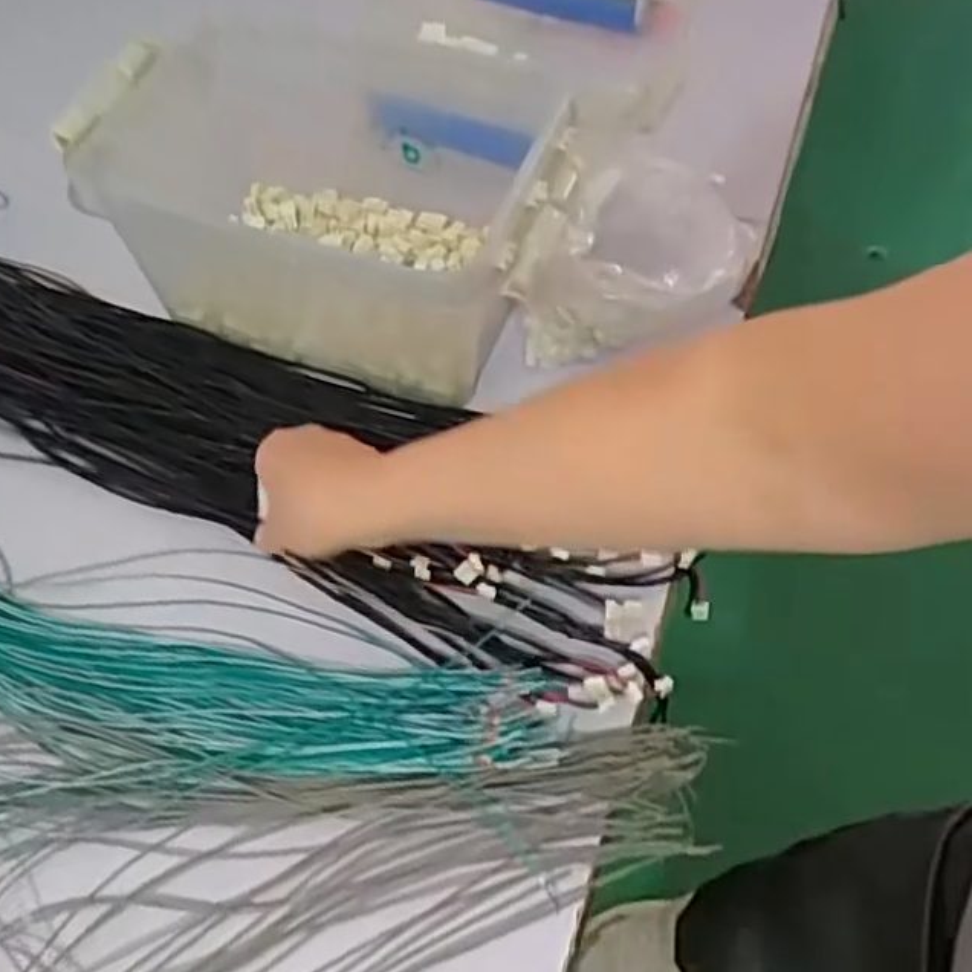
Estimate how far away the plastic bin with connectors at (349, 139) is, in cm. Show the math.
Edge pixels: (61, 120), (510, 251)
True size ≈ 30.7 cm
Apparent size = √((510 − 61)² + (251 − 120)²) = 468 px
Focal length ≈ 920 px
Distance from the camera = focal length × true size / apparent size = 920 × 30.7 / 468 = 60.4 cm
